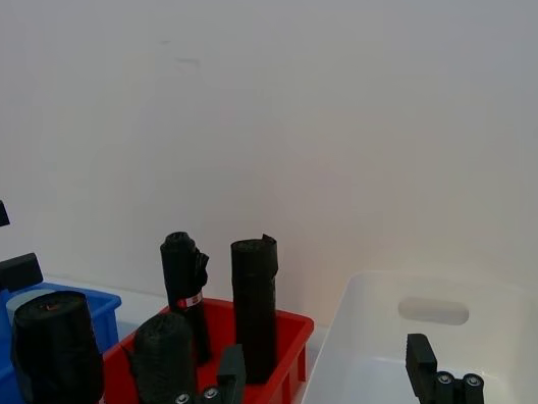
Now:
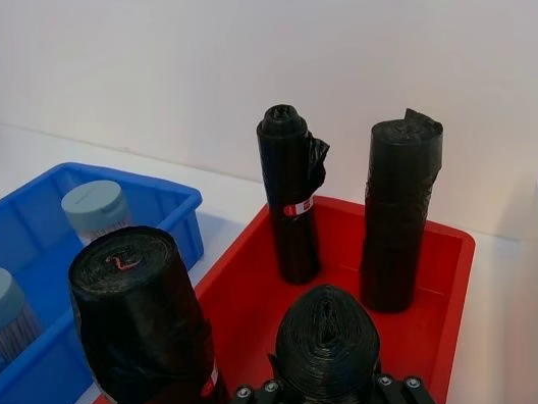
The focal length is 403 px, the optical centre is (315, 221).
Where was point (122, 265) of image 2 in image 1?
[50, 308]
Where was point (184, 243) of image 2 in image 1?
[102, 332]
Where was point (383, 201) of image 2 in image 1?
[240, 291]
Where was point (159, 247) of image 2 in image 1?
[75, 300]
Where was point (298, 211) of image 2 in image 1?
[188, 304]
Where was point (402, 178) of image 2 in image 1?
[249, 273]
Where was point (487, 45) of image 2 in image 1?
[320, 197]
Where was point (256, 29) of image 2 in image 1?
[176, 185]
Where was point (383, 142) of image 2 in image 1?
[236, 250]
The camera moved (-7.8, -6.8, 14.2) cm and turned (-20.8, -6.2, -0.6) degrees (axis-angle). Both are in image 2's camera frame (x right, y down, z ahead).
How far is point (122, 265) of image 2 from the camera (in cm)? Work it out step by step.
In image 1: (50, 308)
Lens distortion: small
Corrected for the turn = (50, 308) rotated by (20.8, 6.2, 0.6) degrees = (111, 157)
Parallax in y = 157 - 265 = -108 px
Pixels from centre = 157 - 221 = -64 px
Depth = (focal length · move down - pixels from centre · move ahead) / parallax = (403 · (-6.8) - (-64) · 14.2) / (-108) = (-2740.4 - (-908.8)) / (-108) = -1831.6 / (-108) = 17.0 cm
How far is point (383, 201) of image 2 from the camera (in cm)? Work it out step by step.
In image 1: (240, 291)
Lens distortion: small
Corrected for the turn = (240, 291) rotated by (20.8, 6.2, 0.6) degrees = (285, 142)
Parallax in x = 285 - 383 = -98 px
Pixels from centre = 285 - 315 = -30 px
Depth = (focal length · move right - pixels from centre · move ahead) / parallax = (403 · (-7.8) - (-30) · 14.2) / (-98) = (-3143.4 - (-426)) / (-98) = -2717.4 / (-98) = 27.7 cm
